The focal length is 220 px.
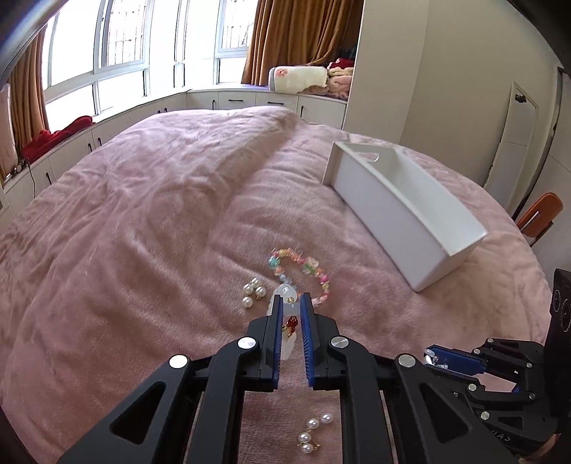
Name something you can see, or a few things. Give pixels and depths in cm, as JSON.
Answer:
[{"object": "blanket", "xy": [143, 221], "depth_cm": 26.3}]

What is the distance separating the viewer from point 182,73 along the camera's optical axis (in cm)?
184.5

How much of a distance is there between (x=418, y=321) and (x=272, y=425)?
8.79 inches

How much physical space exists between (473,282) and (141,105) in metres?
1.986

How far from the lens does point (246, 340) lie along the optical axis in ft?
0.263

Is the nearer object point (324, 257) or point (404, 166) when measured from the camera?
point (324, 257)

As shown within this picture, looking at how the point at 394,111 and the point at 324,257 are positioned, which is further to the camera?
the point at 394,111

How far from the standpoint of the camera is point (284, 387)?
18.0 cm

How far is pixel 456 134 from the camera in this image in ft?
3.290

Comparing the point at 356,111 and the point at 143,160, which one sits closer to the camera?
the point at 143,160

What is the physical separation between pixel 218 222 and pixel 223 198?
52 mm

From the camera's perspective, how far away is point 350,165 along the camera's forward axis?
361 mm

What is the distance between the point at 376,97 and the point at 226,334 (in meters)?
1.412

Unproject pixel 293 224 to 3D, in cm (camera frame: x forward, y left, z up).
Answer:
(32.0, -0.9, 3.2)

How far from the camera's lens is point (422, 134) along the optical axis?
109.6 cm

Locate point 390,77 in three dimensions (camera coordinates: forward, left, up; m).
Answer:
(0.899, -0.606, 0.994)

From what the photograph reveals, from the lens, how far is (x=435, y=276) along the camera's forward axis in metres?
0.263

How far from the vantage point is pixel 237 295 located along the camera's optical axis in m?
0.234
